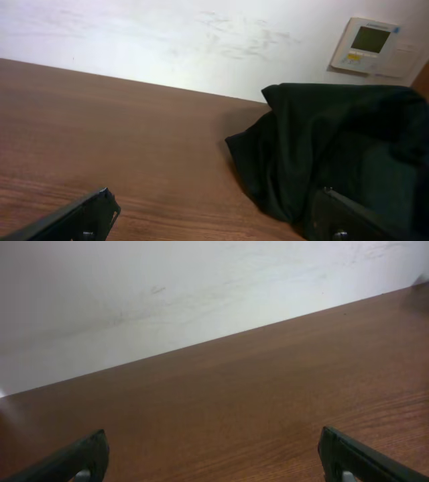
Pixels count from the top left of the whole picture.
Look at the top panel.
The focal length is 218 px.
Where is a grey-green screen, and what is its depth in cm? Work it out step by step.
Pixel: (367, 45)
Edge pixels: (368, 50), (373, 28)
Size in the image = sqrt((373 - 368)^2 + (50 - 28)^2) = 23 px
Real size: about 5.2 cm
Distance from the camera = focal length * real size / size in the image = 218 * 5.2 / 23 = 49.3 cm
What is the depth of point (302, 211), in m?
0.285
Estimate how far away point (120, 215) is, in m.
0.261
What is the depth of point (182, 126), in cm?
45.4
